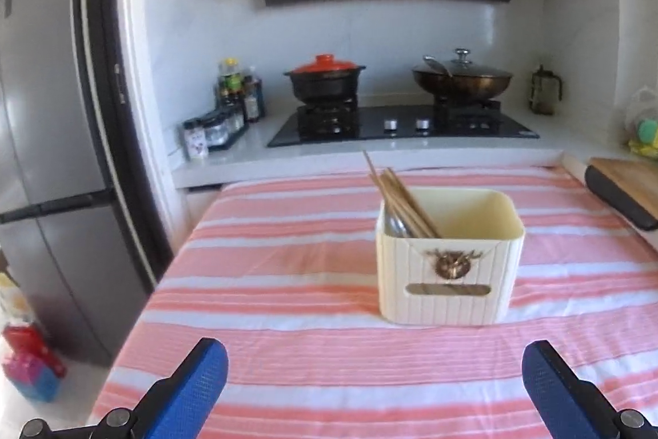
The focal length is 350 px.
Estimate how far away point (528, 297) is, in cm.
44.4
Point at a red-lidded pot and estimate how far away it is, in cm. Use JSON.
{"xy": [326, 80], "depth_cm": 93.4}
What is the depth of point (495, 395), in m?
0.326
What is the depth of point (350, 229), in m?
0.609
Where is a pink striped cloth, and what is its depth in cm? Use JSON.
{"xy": [351, 432], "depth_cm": 30.2}
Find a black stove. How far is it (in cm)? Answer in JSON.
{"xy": [335, 122], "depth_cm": 99.6}
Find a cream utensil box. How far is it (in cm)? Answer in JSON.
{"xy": [456, 279], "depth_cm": 37.4}
